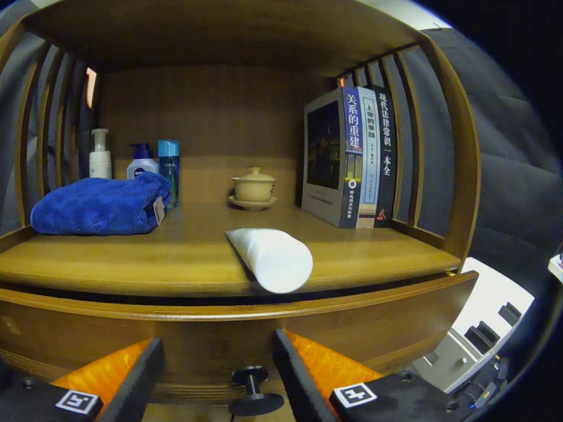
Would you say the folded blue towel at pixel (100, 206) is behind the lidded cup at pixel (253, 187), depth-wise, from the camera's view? No.
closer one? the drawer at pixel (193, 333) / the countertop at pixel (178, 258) The drawer.
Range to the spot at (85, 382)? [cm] 5.2 cm.
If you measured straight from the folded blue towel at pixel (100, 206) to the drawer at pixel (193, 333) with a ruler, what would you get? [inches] 9.2 in.
